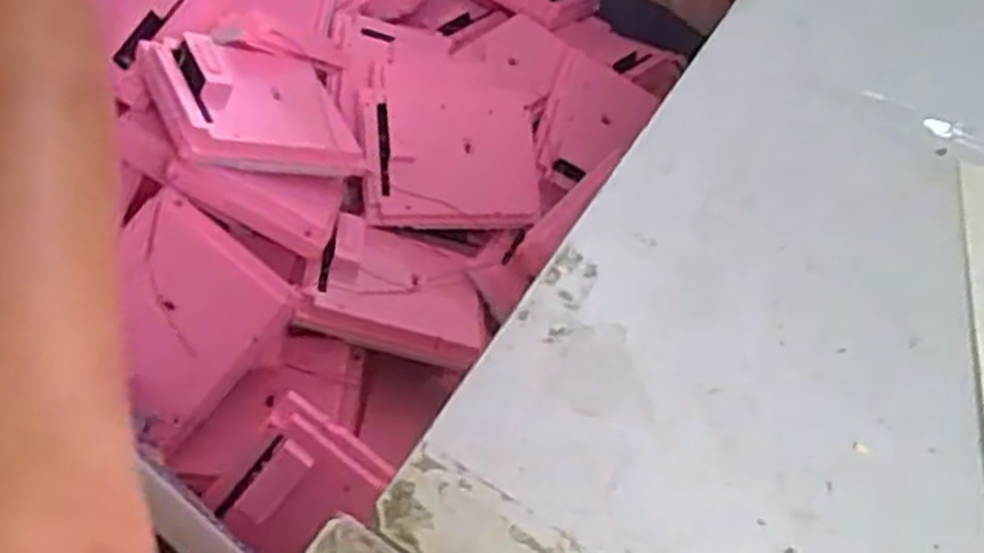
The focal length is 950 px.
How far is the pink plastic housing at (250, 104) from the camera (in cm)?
76.2
